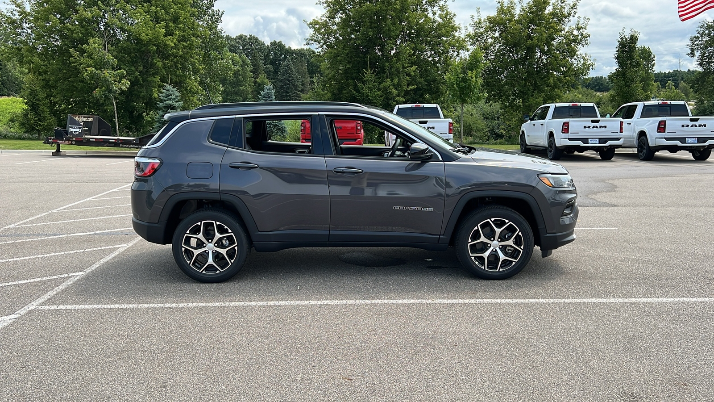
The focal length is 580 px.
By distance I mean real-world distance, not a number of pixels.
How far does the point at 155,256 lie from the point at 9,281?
150 cm

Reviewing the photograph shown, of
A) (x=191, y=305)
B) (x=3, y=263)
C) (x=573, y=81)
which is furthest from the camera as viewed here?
(x=573, y=81)

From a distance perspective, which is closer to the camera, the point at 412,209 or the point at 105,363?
the point at 105,363

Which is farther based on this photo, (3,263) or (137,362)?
(3,263)

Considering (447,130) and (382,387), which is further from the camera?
(447,130)

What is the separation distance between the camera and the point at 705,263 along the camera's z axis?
20.3 ft

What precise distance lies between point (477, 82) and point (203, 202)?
27.8 metres

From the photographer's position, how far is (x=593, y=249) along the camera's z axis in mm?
6902

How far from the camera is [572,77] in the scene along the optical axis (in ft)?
118

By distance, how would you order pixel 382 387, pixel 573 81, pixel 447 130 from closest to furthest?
pixel 382 387, pixel 447 130, pixel 573 81

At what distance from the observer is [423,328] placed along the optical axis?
439 centimetres

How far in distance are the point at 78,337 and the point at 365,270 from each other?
2.82 metres

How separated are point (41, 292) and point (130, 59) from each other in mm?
35550

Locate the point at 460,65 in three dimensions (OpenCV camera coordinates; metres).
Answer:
(5.82, -7.57, 32.31)

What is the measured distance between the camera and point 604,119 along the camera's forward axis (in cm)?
1878

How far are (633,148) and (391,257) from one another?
2015 centimetres

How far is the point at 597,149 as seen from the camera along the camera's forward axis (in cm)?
1959

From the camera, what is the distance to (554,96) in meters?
35.5

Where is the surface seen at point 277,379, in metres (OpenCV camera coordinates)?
(-0.49, 1.10, 3.54)

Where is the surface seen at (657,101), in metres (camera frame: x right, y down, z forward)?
(10.44, -3.46, 19.97)

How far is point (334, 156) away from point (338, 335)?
6.38ft

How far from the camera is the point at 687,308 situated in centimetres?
477

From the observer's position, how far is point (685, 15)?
17.6m
